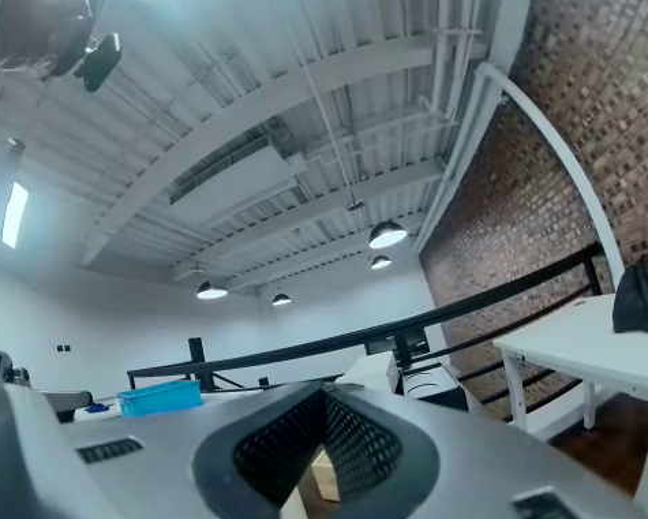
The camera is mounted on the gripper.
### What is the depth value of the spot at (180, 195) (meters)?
I'd say 2.01m.

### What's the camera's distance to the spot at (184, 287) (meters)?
I'd say 4.27m.

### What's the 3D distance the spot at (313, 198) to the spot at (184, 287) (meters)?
Just about 3.64m.

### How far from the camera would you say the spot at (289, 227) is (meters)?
The spot at (289, 227) sits about 3.29m away.

